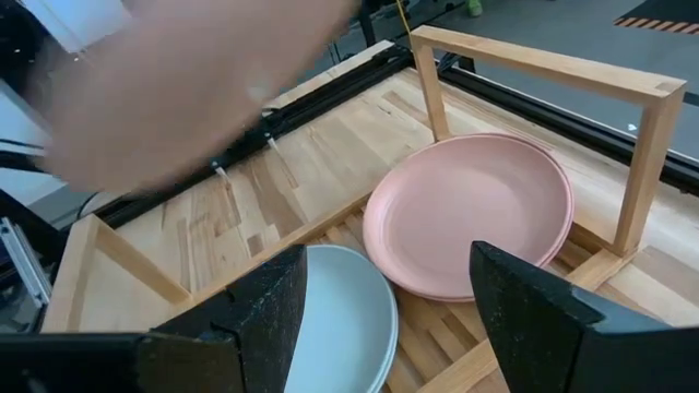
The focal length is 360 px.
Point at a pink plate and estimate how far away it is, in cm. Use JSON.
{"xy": [478, 189], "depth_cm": 36.4}
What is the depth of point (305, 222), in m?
0.478
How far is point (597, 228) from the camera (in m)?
0.308
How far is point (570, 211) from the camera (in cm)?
28.7
